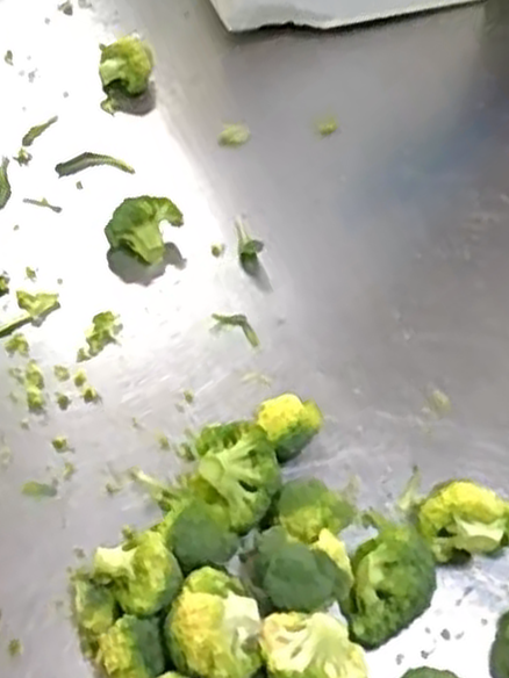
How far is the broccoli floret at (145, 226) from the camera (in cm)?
67.8
